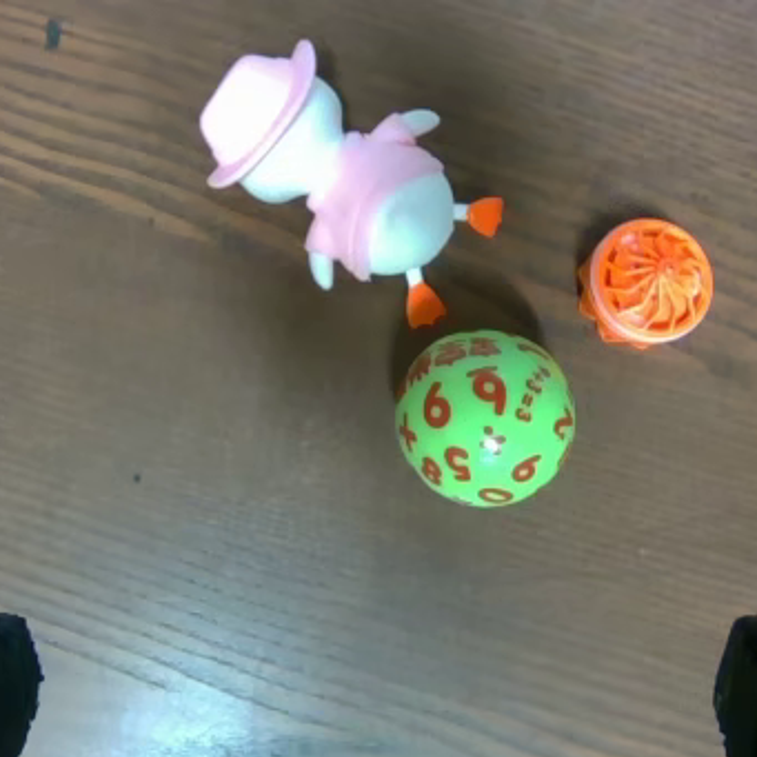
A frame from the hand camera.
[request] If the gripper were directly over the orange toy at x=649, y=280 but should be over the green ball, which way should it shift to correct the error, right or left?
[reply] left
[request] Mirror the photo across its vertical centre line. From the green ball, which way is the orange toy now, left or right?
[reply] left
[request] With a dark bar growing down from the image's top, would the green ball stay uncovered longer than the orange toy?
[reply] yes
